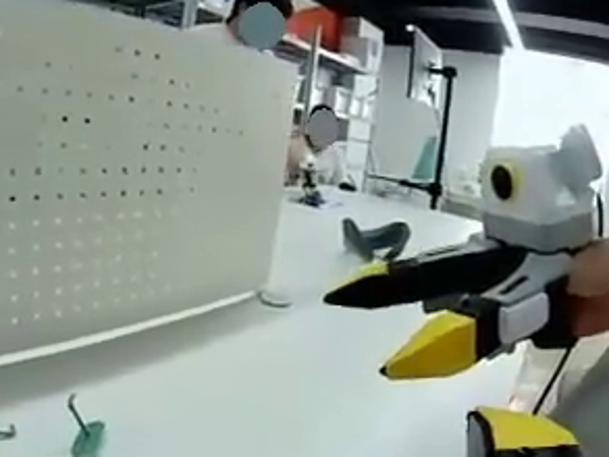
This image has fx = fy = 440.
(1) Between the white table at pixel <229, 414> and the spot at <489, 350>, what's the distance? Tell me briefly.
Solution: About 272 millimeters apart.
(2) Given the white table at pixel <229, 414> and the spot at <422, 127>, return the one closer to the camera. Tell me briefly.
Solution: Should be the white table at pixel <229, 414>.
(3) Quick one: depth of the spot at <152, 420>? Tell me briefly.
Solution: Roughly 359 millimeters.
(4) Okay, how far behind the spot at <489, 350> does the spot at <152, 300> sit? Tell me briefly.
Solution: Something like 307 millimeters.
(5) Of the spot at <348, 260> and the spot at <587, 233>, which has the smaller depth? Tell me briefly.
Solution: The spot at <587, 233>, it seems.
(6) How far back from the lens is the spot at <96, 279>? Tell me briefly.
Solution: The depth is 446 millimeters.
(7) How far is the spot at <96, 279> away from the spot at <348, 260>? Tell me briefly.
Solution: That's roughly 649 millimeters.
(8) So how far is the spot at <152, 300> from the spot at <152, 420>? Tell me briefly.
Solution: Approximately 195 millimeters.
